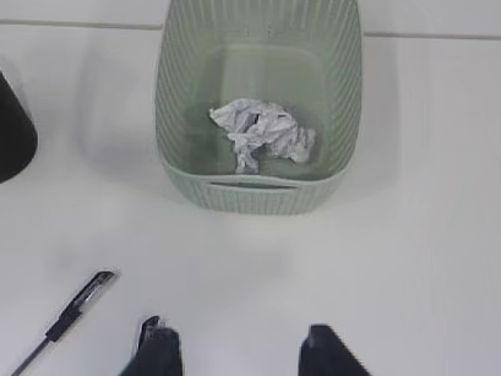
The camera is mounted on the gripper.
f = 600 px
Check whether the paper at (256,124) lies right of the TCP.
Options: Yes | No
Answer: Yes
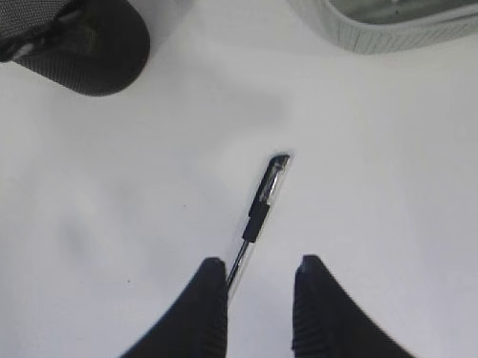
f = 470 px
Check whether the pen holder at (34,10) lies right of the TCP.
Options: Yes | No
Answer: No
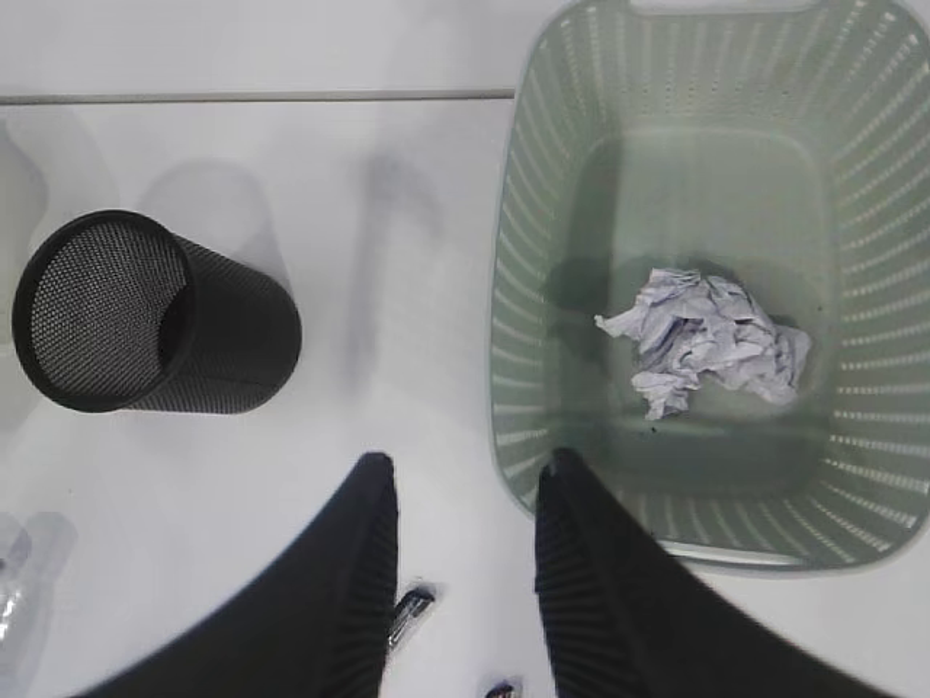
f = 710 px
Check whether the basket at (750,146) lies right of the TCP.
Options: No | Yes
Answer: Yes
